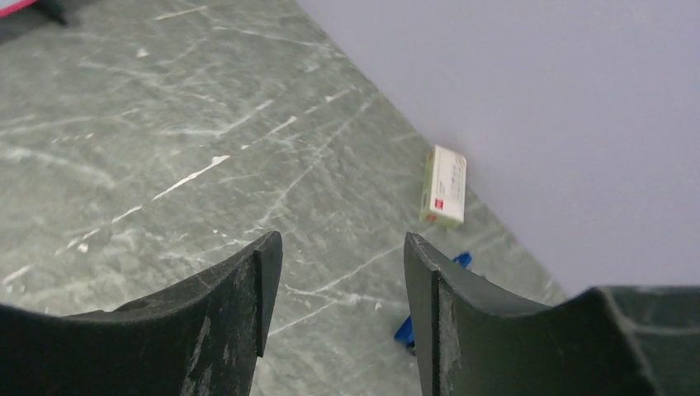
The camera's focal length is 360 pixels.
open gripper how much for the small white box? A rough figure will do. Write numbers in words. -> sixty-one millimetres
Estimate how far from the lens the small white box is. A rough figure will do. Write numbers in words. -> five hundred seven millimetres
